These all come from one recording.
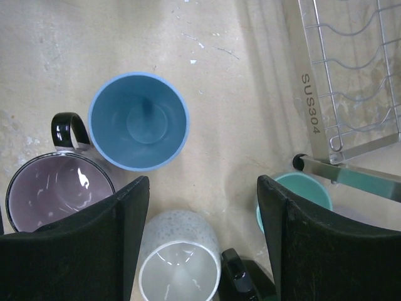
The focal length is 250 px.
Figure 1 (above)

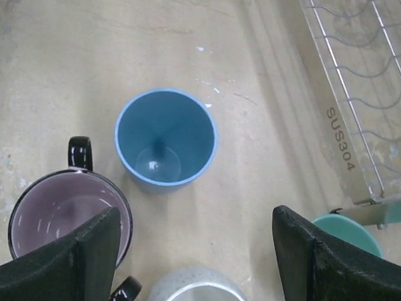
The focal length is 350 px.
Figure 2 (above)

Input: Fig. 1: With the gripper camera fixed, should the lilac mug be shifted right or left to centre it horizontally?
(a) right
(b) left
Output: a
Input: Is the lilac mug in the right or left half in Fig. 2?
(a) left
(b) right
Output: a
